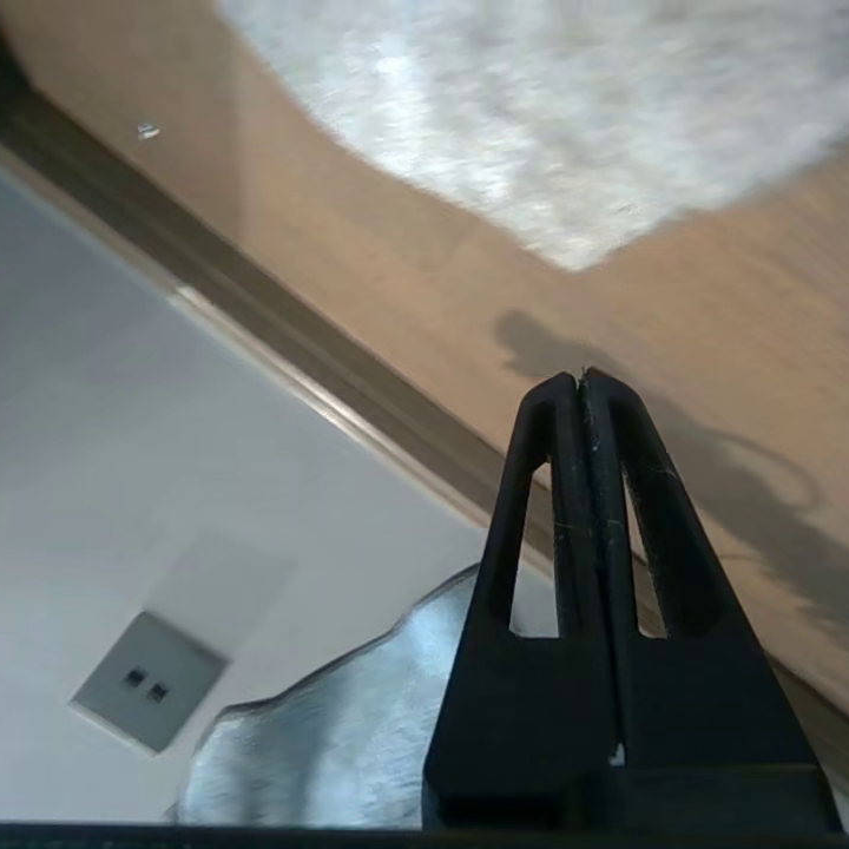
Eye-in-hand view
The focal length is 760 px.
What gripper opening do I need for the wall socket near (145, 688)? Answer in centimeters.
8.6 cm

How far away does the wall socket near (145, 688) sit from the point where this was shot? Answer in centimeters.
64.3 cm

